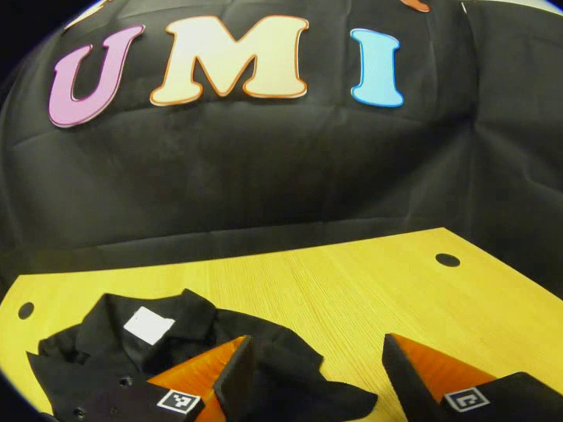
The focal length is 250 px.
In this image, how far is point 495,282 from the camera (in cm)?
30.0

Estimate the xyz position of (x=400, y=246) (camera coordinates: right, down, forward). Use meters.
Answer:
(0.232, 0.076, 0.437)

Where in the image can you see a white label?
[149,325]

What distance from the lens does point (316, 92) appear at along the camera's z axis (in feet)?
1.56

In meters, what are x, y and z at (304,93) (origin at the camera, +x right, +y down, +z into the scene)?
(0.039, -0.290, 0.475)

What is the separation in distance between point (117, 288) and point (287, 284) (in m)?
0.29

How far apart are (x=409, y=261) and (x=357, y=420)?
318 millimetres

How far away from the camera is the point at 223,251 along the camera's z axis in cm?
59.2

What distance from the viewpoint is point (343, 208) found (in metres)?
0.61

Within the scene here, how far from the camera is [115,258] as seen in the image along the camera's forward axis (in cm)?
51.5

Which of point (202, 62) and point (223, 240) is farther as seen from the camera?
point (223, 240)

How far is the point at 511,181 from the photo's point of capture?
45.5cm

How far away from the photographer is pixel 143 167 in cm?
47.2

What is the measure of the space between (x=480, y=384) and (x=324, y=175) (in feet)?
1.77

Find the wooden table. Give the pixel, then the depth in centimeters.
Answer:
(369, 278), 34.9 centimeters

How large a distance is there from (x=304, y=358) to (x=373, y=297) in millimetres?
144

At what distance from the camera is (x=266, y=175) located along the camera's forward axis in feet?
1.76

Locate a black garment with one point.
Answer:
(264, 363)

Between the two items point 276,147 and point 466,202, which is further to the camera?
point 466,202
